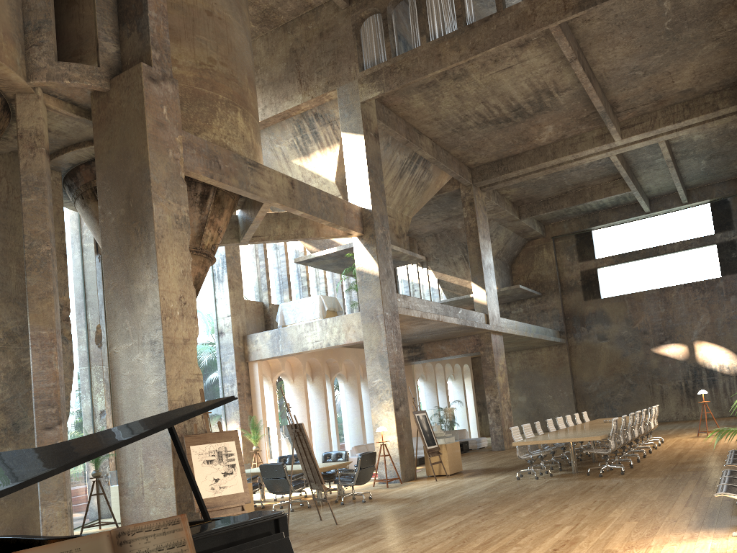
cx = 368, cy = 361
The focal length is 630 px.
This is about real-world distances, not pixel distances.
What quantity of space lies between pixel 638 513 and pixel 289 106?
12.6m

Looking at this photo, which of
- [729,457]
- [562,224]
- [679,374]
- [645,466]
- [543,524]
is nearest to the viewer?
[543,524]

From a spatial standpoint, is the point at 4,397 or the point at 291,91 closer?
the point at 4,397

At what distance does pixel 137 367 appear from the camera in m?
8.28

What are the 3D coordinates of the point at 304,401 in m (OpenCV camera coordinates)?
(-1.86, 1.15, 18.43)

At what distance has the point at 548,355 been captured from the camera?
28744 millimetres

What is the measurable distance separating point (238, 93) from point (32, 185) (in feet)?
14.8

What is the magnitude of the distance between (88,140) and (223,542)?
34.3 feet

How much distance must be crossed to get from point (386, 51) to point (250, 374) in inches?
339

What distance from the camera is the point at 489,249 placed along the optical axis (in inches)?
849

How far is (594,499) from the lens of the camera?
359 inches

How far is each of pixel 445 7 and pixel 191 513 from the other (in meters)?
12.1

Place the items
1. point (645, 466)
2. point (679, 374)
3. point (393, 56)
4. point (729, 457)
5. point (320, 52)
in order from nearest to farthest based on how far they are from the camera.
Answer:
point (729, 457), point (645, 466), point (393, 56), point (320, 52), point (679, 374)

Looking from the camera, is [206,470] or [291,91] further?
[291,91]

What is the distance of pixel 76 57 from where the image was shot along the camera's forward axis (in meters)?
10.4

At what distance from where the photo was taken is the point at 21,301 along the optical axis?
33.4 ft

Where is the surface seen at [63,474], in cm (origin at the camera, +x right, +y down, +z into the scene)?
(-393, 144, 815)

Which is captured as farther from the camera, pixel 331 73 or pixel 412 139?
pixel 412 139

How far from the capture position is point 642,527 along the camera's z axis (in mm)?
6951

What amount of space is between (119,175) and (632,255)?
23.9m

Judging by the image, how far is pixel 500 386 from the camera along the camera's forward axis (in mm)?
20695

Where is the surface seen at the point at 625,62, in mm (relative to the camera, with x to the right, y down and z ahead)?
(6222, -7246, 15294)

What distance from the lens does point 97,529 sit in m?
11.6
